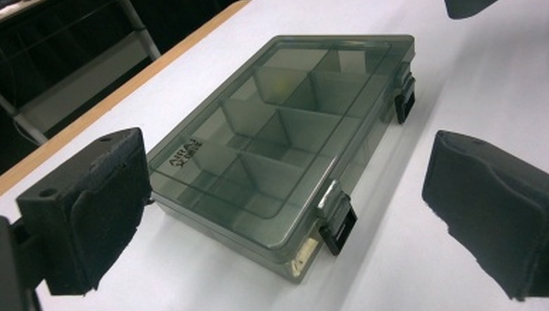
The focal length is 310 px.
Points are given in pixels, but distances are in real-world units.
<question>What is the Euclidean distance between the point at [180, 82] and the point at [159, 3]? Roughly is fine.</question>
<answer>166 cm or so.</answer>
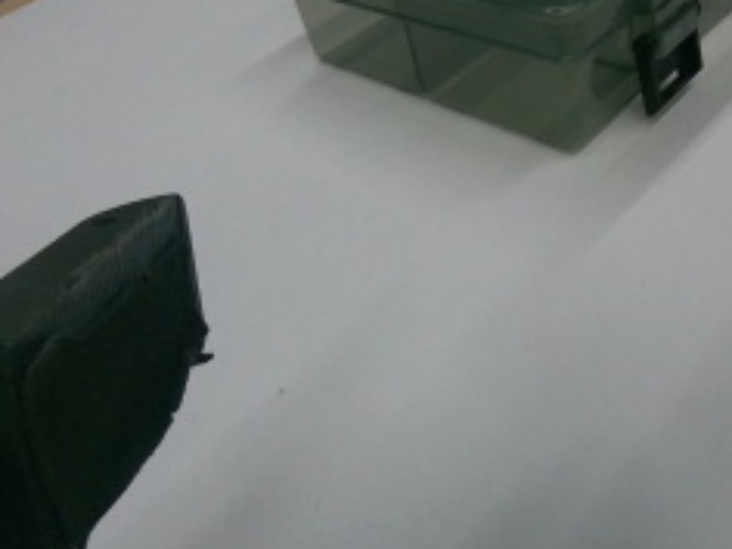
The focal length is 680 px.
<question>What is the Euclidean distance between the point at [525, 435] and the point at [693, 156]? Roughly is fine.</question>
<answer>10 cm or so.</answer>
